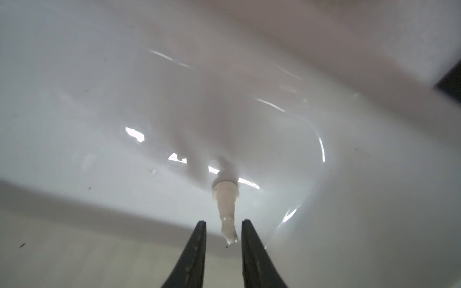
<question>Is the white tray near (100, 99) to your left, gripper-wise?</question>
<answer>Yes</answer>
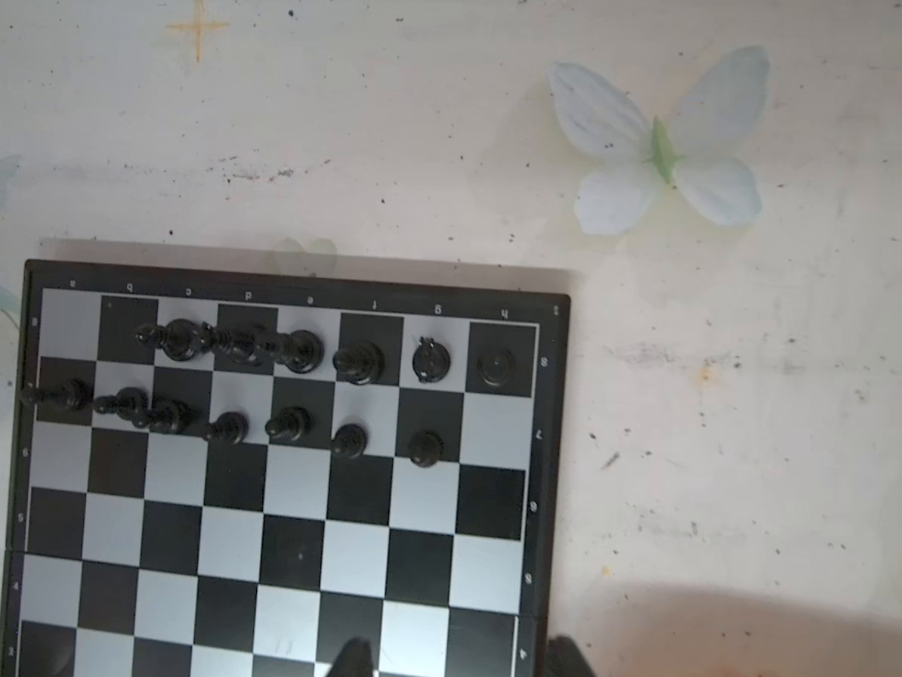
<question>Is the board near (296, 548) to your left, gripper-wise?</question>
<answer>Yes</answer>
